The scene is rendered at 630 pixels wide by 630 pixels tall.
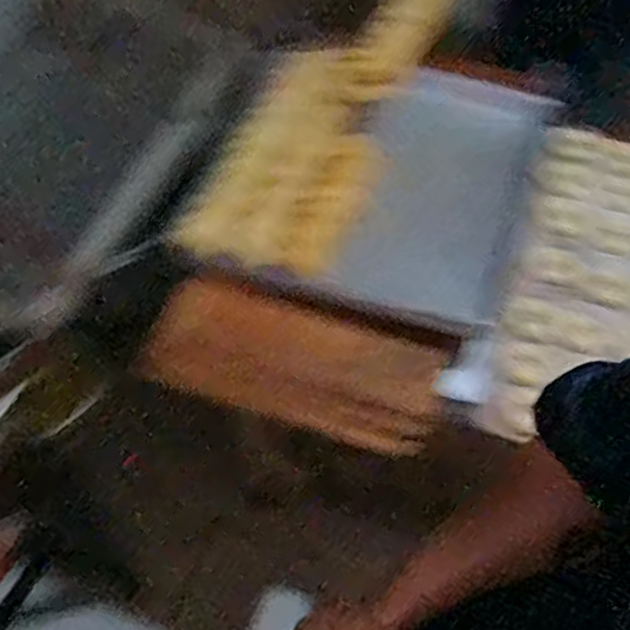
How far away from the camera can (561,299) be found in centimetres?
111.3

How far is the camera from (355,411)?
1.03 m

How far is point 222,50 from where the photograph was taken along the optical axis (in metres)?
1.15

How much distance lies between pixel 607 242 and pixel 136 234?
0.76 m

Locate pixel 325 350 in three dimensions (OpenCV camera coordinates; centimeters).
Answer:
(1.5, 5.1, 104.5)

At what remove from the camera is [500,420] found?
101.4 cm

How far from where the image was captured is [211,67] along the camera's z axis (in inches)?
45.41

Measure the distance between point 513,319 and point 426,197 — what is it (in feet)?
0.89

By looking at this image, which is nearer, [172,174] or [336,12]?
[172,174]

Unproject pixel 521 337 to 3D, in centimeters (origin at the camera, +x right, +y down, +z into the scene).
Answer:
(29.6, 3.2, 105.6)

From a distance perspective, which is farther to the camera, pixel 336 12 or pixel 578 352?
pixel 336 12

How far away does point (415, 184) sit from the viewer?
1225mm

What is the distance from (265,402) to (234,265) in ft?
0.68

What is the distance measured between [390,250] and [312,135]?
0.23 m

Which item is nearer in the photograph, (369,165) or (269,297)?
(269,297)

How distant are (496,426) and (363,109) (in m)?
0.56

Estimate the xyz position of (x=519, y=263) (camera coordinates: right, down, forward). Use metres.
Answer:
(0.322, -0.081, 1.159)

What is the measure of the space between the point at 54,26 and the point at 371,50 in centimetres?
56.9

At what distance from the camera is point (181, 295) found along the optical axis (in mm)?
1063

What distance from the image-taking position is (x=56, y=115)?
108.1 centimetres

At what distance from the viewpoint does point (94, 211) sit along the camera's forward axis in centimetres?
112.5
